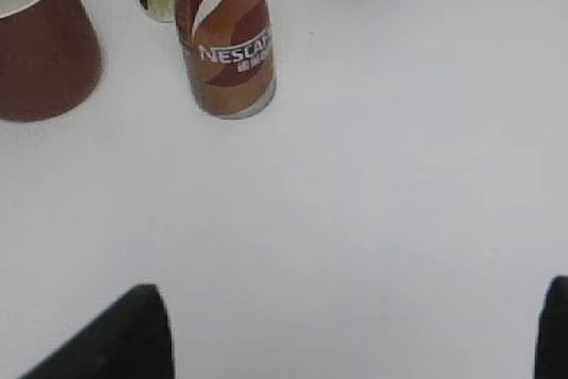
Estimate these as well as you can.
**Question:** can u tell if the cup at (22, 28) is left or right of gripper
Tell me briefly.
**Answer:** Easy: left.

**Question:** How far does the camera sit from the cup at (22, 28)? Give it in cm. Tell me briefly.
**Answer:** I'd say 40.0 centimeters.

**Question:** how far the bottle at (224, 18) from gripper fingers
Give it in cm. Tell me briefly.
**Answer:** 31.2 centimeters.

